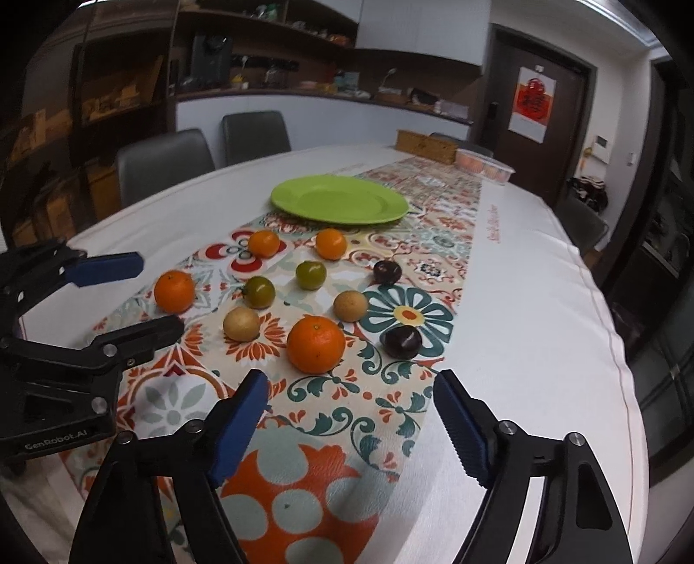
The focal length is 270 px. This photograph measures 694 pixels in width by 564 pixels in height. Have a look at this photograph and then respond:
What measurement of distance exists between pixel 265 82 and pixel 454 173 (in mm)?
1422

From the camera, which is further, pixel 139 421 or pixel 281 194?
pixel 281 194

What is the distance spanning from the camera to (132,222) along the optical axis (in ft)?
1.093

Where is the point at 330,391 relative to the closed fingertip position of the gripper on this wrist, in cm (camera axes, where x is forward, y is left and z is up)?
(4.5, 1.5, -2.7)

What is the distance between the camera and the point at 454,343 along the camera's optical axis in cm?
22.2

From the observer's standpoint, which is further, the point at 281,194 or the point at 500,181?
the point at 500,181

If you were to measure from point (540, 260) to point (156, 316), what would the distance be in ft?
1.841

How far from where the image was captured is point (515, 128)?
164.2 centimetres

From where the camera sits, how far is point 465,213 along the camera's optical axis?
0.494m

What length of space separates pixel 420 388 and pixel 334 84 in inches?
102.12

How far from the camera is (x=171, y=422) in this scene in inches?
5.24

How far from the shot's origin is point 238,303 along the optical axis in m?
0.224

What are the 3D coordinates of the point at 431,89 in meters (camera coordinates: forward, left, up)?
(1.647, -0.667, 1.744)

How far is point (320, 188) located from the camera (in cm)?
45.6

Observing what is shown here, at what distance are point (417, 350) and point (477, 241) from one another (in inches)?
11.28

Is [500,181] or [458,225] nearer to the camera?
[458,225]

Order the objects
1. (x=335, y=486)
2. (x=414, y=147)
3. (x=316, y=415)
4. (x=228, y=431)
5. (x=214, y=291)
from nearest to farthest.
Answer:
(x=228, y=431) < (x=335, y=486) < (x=316, y=415) < (x=214, y=291) < (x=414, y=147)

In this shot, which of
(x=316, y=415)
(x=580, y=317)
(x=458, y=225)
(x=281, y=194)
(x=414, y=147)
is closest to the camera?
(x=316, y=415)

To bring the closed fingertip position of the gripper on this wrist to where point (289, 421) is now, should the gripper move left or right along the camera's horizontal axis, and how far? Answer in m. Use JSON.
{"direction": "left", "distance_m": 0.040}

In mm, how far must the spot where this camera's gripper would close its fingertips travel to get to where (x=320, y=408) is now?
54

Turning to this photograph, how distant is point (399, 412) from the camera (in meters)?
0.167

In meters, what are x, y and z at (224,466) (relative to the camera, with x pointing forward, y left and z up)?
(0.062, 0.038, -0.050)

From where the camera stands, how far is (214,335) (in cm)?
19.4

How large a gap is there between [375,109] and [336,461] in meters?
2.283

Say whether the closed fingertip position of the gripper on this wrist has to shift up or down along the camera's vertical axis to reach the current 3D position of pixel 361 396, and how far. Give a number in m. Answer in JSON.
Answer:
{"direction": "down", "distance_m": 0.030}

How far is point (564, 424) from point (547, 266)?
0.323m

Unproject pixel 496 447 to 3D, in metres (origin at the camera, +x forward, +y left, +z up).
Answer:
(0.065, -0.046, -0.047)
